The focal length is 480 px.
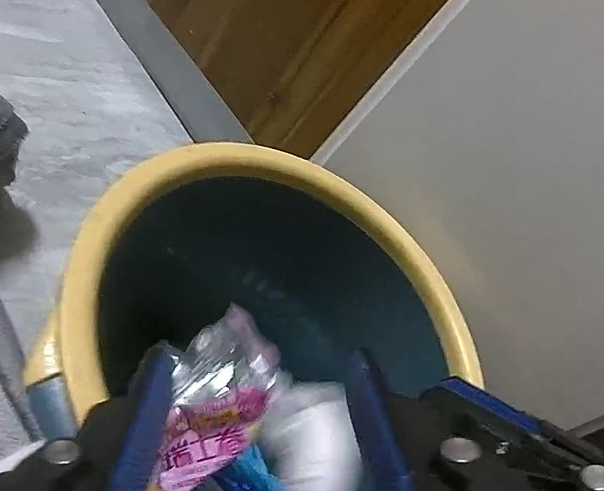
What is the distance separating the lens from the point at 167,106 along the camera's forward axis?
26.55 inches

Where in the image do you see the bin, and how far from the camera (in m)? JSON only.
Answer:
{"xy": [268, 174], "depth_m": 0.297}

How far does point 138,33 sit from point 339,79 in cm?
39.4

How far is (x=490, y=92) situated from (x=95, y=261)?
25.4 centimetres

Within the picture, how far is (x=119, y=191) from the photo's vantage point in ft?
0.705

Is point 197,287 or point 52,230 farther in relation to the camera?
point 52,230

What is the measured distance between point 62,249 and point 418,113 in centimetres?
37.8

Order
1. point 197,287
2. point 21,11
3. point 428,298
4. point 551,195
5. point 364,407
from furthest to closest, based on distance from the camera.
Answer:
point 21,11 → point 197,287 → point 428,298 → point 551,195 → point 364,407

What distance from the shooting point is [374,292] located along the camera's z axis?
0.345m

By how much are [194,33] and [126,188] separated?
0.456m

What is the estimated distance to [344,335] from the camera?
1.219ft

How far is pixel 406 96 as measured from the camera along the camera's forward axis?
32.0cm

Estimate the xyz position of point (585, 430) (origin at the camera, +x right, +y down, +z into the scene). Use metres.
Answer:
(0.215, 0.136, 0.290)

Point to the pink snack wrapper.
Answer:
(209, 441)

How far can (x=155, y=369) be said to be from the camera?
0.345ft

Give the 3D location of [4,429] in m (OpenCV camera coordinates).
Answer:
(-0.119, 0.075, 0.154)

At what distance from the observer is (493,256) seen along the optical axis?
0.312 m

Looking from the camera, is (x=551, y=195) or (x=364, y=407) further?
(x=551, y=195)

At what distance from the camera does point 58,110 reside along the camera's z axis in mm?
554
